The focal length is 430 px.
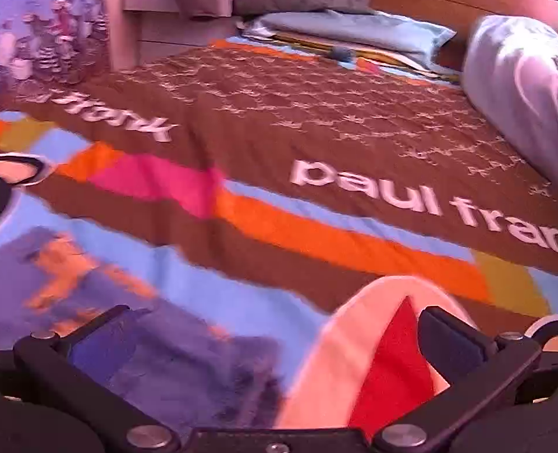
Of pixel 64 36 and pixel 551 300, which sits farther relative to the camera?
pixel 64 36

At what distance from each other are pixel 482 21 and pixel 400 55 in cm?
34.6

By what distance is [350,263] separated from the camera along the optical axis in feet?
1.209

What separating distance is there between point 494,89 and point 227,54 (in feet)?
2.187

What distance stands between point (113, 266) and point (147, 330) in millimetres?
109

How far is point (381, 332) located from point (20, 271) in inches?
9.88

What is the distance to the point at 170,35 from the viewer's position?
144.1 cm

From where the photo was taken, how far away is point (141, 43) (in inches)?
59.84

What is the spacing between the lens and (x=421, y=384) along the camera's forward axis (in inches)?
10.17

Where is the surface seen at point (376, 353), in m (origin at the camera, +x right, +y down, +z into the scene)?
(0.066, 0.086, 0.280)

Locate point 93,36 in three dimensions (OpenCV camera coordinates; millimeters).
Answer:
(-569, -575, 1155)

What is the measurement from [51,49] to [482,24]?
1.344m

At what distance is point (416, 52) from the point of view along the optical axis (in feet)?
4.192

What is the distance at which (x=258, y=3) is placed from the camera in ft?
4.273

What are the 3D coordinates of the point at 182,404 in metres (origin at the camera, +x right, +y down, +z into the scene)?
(-0.045, 0.085, 0.190)

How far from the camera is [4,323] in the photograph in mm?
213

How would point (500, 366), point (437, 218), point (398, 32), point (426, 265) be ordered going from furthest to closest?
point (398, 32), point (437, 218), point (426, 265), point (500, 366)

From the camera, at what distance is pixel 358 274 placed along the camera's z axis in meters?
0.357

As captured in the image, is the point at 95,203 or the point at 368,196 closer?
the point at 95,203

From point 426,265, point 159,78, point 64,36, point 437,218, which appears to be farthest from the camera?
point 64,36

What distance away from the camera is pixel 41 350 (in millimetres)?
78

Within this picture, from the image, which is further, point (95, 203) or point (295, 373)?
point (95, 203)

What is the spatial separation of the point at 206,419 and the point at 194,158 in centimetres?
37.3
